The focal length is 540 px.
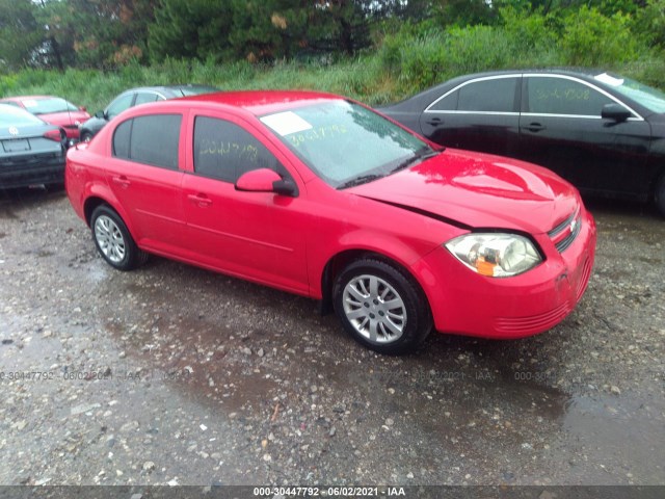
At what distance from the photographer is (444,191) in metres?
3.36

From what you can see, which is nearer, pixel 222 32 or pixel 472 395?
pixel 472 395

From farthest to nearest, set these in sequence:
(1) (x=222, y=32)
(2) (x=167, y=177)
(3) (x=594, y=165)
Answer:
(1) (x=222, y=32) → (3) (x=594, y=165) → (2) (x=167, y=177)

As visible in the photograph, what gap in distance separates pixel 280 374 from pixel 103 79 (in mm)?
19003

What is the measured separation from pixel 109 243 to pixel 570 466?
14.0ft

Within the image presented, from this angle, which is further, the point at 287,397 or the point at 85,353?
the point at 85,353

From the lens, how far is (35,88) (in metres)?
22.1

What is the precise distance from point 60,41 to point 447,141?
1110 inches

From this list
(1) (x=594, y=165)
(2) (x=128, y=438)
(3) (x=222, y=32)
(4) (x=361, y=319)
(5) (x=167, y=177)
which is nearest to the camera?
(2) (x=128, y=438)

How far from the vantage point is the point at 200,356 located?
3.71m

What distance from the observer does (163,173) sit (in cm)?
432

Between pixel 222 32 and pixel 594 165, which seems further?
pixel 222 32

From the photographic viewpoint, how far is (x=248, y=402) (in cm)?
320

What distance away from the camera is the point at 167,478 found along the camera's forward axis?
2695 millimetres

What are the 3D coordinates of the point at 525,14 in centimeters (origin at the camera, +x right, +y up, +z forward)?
(453, 553, 1274)

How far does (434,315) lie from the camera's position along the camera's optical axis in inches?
125

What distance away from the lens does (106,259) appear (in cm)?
526

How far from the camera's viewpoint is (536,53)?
10.8 metres

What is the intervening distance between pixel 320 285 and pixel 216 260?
3.31 feet

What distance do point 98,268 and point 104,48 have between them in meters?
21.4

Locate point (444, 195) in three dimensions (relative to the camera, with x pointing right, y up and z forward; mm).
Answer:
(681, 326, 3305)

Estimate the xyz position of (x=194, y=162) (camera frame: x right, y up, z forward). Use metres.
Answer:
(-1.05, 0.66, 4.13)

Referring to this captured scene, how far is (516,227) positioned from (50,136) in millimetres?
7421
